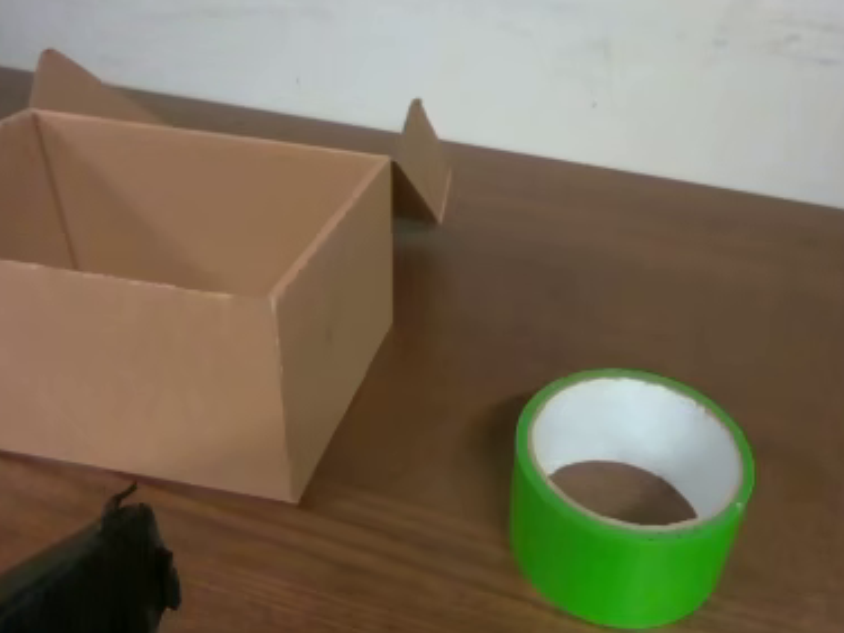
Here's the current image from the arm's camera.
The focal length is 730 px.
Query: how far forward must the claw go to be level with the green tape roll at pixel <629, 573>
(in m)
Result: Counting only the direction the gripper points, the green tape roll at pixel <629, 573> is ahead of the jaw tips by 0.111 m.
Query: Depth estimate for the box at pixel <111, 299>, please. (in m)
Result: The depth of the box at pixel <111, 299> is 0.252 m.
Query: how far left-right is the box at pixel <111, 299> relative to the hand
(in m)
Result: The side-to-side move that centers the gripper on the box at pixel <111, 299> is 0.145 m left.
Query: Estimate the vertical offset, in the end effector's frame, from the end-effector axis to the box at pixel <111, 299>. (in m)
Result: For the arm to point straight at the box at pixel <111, 299>, its up/down shift in the end effector's frame is 0.041 m down.
